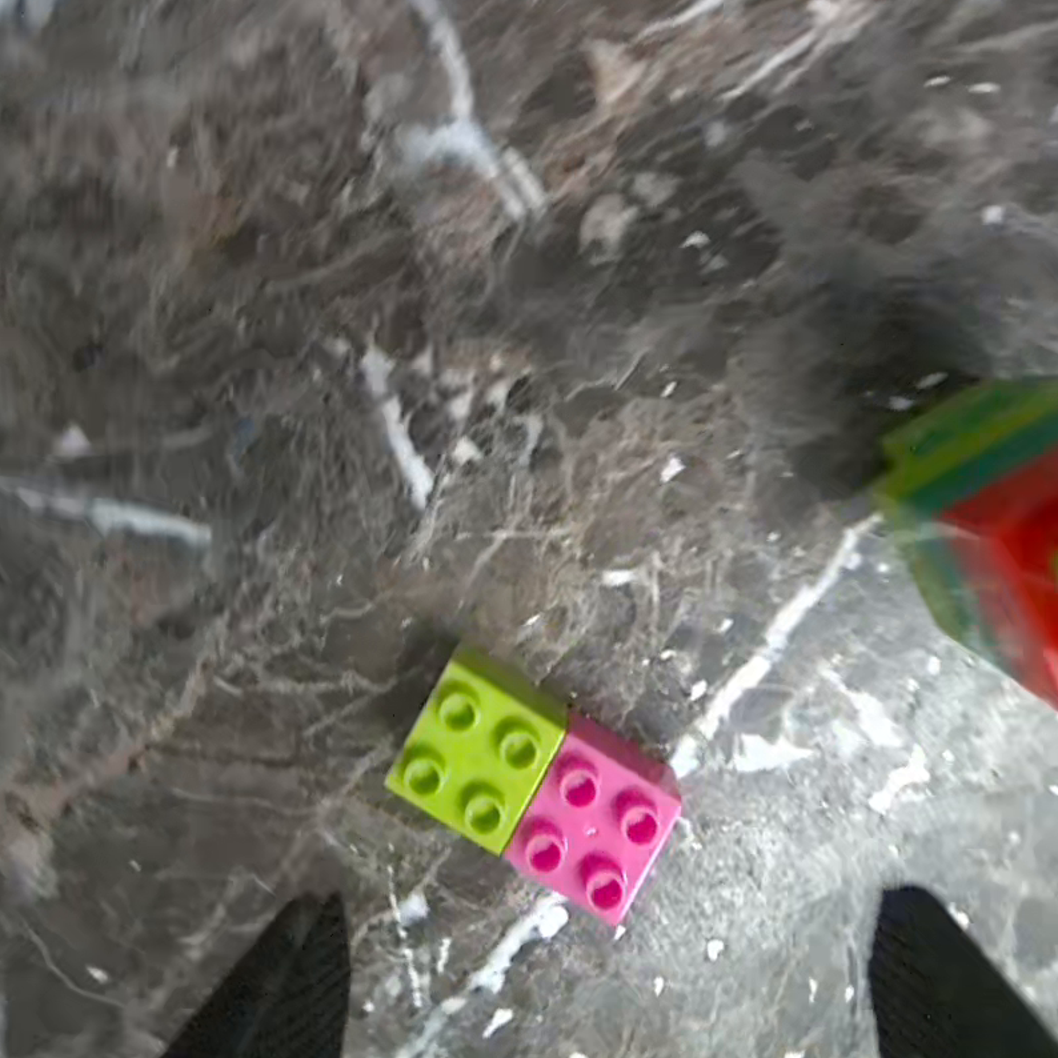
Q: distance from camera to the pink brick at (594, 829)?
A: About 0.208 metres.
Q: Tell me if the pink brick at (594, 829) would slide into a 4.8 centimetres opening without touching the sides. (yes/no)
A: Yes.
